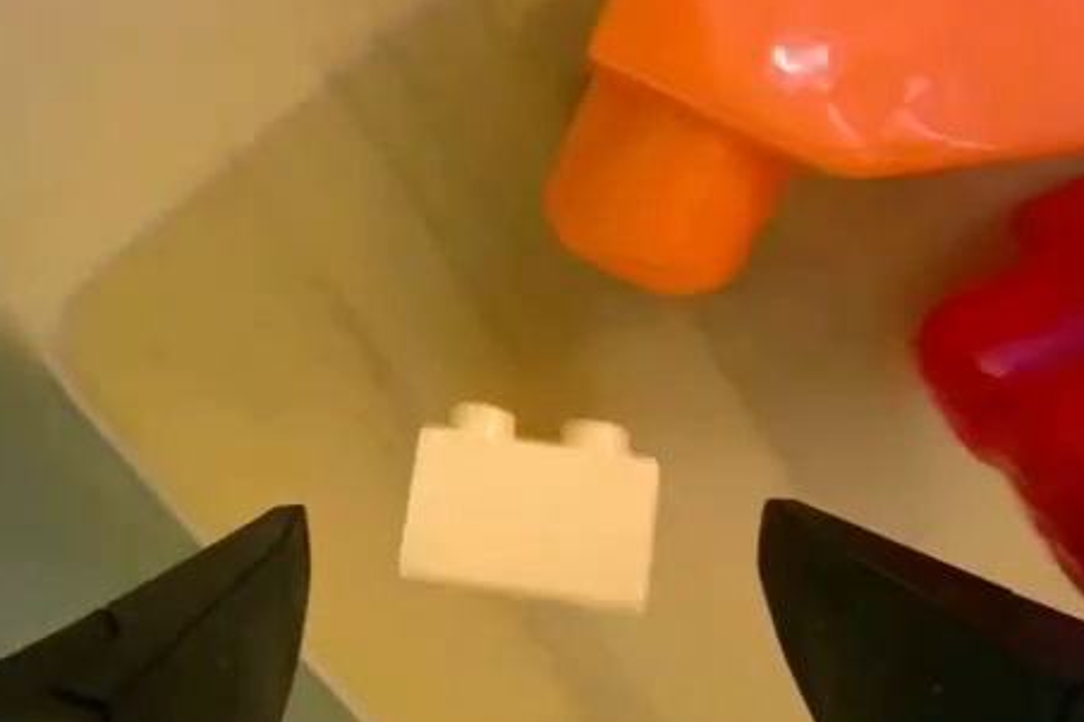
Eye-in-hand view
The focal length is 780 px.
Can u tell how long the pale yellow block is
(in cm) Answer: Roughly 3.1 cm.
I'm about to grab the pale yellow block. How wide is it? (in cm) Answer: Roughly 2.0 cm.
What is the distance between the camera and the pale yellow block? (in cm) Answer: Roughly 9.9 cm.
